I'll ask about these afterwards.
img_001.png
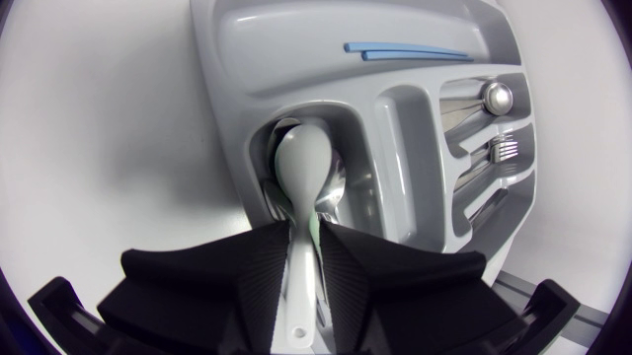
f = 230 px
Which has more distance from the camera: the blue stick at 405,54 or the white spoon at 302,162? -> The blue stick is further away.
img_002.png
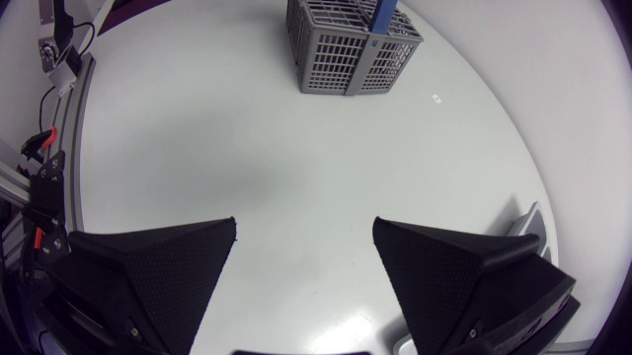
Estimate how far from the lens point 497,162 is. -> That's 12.7 in.
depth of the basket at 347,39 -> Estimated at 8.9 in.
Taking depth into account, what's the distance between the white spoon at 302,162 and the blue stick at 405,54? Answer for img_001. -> ~5.3 in
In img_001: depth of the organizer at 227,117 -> It's about 3.8 in away.
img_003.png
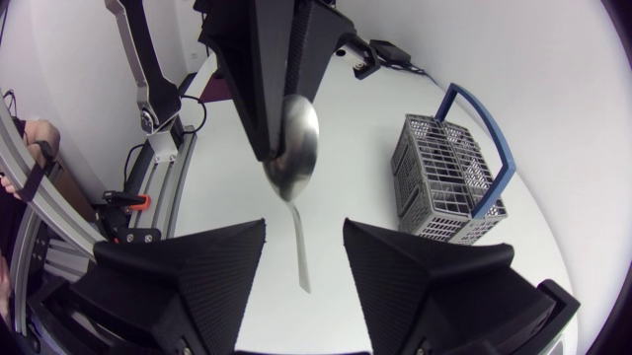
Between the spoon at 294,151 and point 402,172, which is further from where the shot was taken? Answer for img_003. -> Probably point 402,172.
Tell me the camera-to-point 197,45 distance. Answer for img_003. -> It's roughly 88.2 in from the lens.
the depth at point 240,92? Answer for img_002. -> 11.7 in, roughly.
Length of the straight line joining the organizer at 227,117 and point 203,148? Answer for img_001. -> They're about 1.5 in apart.
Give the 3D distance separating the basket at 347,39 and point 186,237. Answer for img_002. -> ~9.8 in
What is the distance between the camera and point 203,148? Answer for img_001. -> It's about 4.9 in away.
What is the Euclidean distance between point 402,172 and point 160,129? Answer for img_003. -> About 18.5 in, straight-line.
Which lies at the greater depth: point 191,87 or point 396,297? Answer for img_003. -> The more distant is point 191,87.
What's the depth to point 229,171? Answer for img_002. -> About 9.8 in from the camera.
